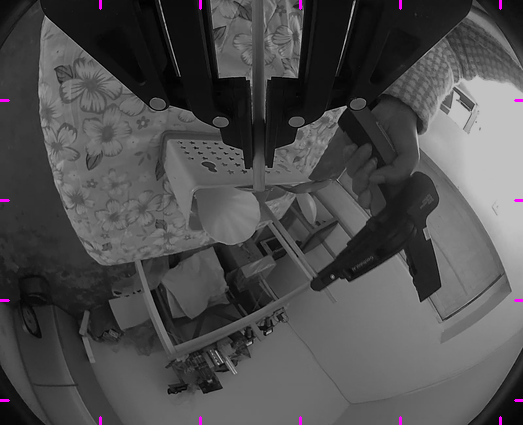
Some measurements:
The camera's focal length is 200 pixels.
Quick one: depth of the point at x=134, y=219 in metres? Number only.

0.30

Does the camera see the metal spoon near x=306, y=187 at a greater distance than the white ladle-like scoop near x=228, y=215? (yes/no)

Yes

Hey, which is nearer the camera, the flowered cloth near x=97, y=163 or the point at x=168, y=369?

flowered cloth near x=97, y=163

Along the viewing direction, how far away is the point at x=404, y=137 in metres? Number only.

0.14

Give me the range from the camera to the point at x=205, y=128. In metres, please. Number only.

0.27

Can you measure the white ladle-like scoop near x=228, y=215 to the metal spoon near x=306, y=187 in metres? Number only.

0.12

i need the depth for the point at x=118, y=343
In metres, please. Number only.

1.25

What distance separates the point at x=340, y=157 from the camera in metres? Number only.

1.59

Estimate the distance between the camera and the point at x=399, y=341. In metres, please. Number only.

1.25

